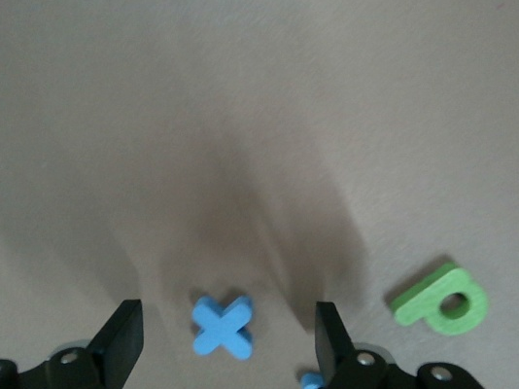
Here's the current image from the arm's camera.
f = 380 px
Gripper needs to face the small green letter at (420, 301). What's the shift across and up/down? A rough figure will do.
76 millimeters to the right, then 19 millimeters up
